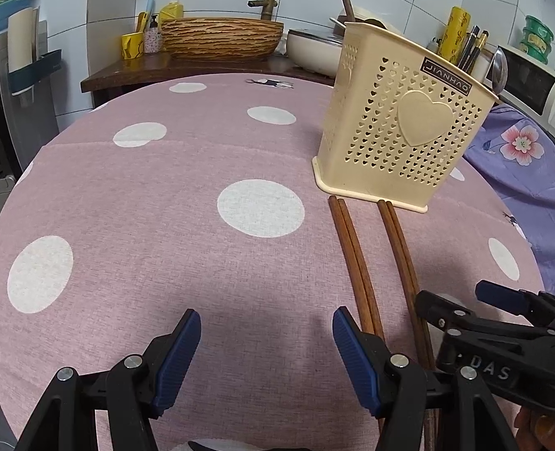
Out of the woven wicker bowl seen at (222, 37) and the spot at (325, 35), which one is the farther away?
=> Looks like the spot at (325, 35).
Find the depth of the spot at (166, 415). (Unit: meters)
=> Roughly 0.089 m from the viewpoint.
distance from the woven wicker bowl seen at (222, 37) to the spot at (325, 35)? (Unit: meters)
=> Close to 0.307 m.
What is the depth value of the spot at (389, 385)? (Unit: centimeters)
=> About 6.4 cm from the camera.
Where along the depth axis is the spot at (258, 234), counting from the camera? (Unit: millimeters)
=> It's roughly 183 mm from the lens.
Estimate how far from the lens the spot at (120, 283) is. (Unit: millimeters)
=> Its depth is about 134 mm.
